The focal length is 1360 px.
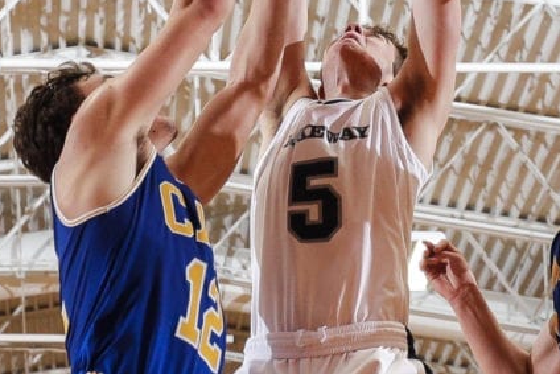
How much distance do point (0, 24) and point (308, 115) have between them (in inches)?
472

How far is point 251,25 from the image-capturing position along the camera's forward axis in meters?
4.34

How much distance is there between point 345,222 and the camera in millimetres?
3844

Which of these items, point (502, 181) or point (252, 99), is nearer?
point (252, 99)

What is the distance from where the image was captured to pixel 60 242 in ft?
12.4

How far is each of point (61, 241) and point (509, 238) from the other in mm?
14389

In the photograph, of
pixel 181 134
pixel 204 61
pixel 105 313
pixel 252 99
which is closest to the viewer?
pixel 105 313

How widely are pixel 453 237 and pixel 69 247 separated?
1512 cm

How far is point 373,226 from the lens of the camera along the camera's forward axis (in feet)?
12.7

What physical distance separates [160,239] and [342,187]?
1.84ft

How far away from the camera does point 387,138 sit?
3988 millimetres

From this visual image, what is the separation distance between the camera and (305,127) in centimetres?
411

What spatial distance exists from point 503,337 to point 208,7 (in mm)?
1578

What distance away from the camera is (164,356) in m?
3.58

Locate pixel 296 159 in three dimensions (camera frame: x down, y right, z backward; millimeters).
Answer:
(-82, 49, -4031)

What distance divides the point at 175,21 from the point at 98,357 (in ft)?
3.10

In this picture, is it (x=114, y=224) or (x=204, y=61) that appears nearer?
(x=114, y=224)

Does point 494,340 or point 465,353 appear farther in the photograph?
point 465,353

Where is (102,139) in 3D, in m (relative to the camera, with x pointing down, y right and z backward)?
(-0.13, -0.46, -3.58)

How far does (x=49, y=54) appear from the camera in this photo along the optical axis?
16243 millimetres

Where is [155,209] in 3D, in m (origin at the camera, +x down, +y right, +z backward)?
(0.06, -0.34, -3.73)

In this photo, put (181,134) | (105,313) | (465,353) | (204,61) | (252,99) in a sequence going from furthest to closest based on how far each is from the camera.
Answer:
(465,353)
(181,134)
(204,61)
(252,99)
(105,313)

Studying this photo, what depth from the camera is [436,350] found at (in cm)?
2163
